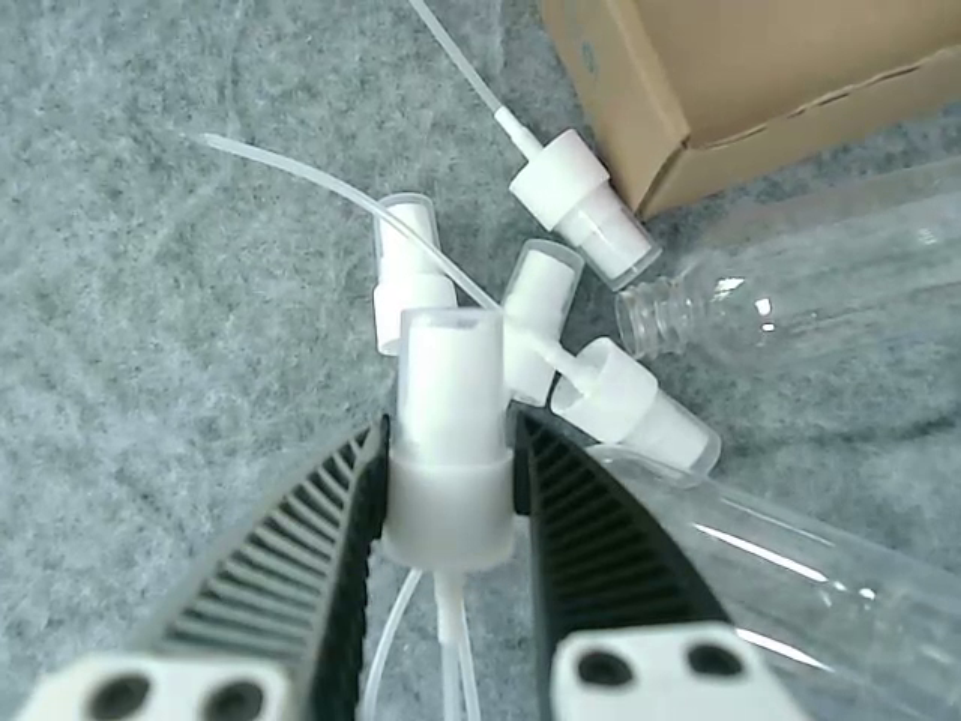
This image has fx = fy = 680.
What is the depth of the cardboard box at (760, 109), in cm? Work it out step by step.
Actual size ≈ 9.1 cm
Edge pixels: (583, 109), (934, 109)
Size in pixels = 934 - 583 = 351 px
Depth = focal length * actual size / size in pixels = 680 * 9.1 / 351 = 17.6 cm
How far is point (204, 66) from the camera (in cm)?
19.1
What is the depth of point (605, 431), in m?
0.159
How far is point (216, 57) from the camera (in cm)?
19.1
